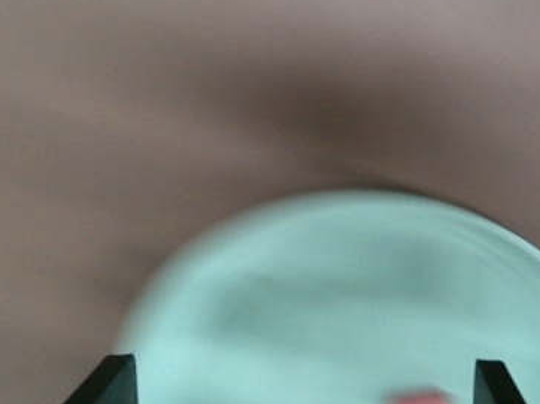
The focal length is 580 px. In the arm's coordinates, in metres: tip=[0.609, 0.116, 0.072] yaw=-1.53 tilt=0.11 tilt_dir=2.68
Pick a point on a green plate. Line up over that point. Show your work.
Green plate: at (315, 294)
Spot straight below the gripper: (328, 274)
Offset right in the image ≈ -0.006 m
Offset up in the image ≈ -0.010 m
Image right, in the arm's axes = (cos(yaw), sin(yaw)) = (cos(-1.53), sin(-1.53)) = (0.041, -0.999)
Image up, in the arm's axes = (-sin(yaw), cos(yaw)) = (0.999, 0.041)
Move = offset right × image right + offset up × image up = -0.006 × (0.041, -0.999) + (-0.010) × (0.999, 0.041) = (-0.010, 0.006) m
New position = tip + move = (0.609, 0.116) + (-0.010, 0.006) = (0.599, 0.122) m
Distance to move = √((-0.010)² + 0.006²) = 0.012 m
Lined up already (within 0.02 m)? 0.012 < 0.02, so yes
